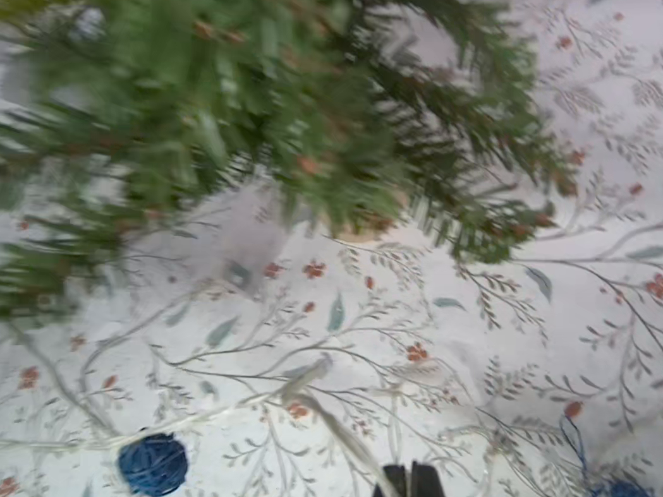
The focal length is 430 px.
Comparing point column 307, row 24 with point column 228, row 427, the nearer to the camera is point column 307, row 24.
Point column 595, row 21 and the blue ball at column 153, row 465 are 19 inches apart.
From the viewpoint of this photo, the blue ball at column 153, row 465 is 13 inches away.
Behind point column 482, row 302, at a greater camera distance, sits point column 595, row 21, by 2 inches.
